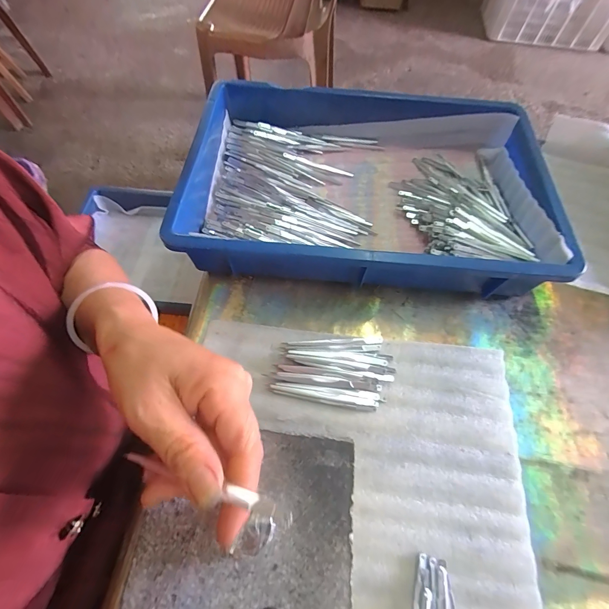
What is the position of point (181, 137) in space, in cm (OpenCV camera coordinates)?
(-52.9, -71.5, 139.3)

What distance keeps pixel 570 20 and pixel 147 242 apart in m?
2.200

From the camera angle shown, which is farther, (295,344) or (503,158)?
(503,158)

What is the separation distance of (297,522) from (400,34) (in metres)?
2.207

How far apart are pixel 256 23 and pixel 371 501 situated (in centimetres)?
128.7

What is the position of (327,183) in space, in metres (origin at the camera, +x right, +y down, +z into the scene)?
(0.032, -0.171, 0.460)

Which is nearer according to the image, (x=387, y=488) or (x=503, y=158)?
(x=387, y=488)

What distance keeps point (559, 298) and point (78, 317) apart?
0.504 metres

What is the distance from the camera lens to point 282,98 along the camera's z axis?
0.461 metres

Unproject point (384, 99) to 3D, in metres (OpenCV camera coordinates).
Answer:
(0.111, -0.282, 0.447)

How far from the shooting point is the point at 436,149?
0.498 metres

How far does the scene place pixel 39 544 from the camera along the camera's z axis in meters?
0.186

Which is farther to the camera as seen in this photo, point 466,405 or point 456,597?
point 466,405

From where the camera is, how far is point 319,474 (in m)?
0.248

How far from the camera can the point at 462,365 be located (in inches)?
13.62

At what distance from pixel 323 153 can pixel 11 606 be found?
528 mm

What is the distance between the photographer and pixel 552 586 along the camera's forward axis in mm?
266

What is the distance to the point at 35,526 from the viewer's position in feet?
0.601

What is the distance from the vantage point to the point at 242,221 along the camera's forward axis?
0.405 m

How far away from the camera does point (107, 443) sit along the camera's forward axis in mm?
238

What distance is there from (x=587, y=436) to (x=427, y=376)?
6.31 inches

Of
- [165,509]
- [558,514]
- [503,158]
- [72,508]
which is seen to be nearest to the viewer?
[72,508]

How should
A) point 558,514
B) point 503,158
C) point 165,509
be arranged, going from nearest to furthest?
point 165,509 → point 558,514 → point 503,158
